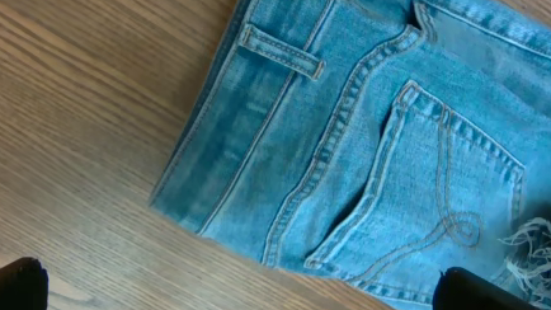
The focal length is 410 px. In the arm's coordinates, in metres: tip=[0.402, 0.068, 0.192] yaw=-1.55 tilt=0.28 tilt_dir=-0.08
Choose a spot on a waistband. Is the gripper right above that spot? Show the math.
Waistband: pixel (217, 130)
Where the gripper would land: (235, 150)
Error right in the picture ≈ -0.010 m
Error up in the picture ≈ 0.011 m
Picture right, in the arm's axes = (cos(yaw), sin(yaw)) = (cos(-1.55), sin(-1.55)) = (0.021, -1.000)
Picture up, in the arm's axes = (-sin(yaw), cos(yaw)) = (1.000, 0.021)
Move = error right · picture right + error up · picture up = -0.010 · (0.021, -1.000) + 0.011 · (1.000, 0.021) = (0.011, 0.010) m
New position = tip + move = (0.402, 0.068) + (0.011, 0.010) = (0.413, 0.078) m
Distance to move = √(0.011² + 0.010²) = 0.015 m
Lined up (within 0.02 m)? 0.015 < 0.02, so yes
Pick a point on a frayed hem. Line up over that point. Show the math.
Frayed hem: pixel (527, 248)
Where the gripper would land: (235, 150)
Error right in the picture ≈ 0.201 m
Error up in the picture ≈ -0.073 m
Picture right, in the arm's axes = (cos(yaw), sin(yaw)) = (cos(-1.55), sin(-1.55)) = (0.021, -1.000)
Picture up, in the arm's axes = (-sin(yaw), cos(yaw)) = (1.000, 0.021)
Move = error right · picture right + error up · picture up = 0.201 · (0.021, -1.000) + (-0.073) · (1.000, 0.021) = (-0.069, -0.203) m
New position = tip + move = (0.402, 0.068) + (-0.069, -0.203) = (0.333, -0.135) m
Distance to move = √((-0.069)² + (-0.203)²) = 0.214 m
Lined up already (within 0.02 m)? 0.214 ≥ 0.02, so no
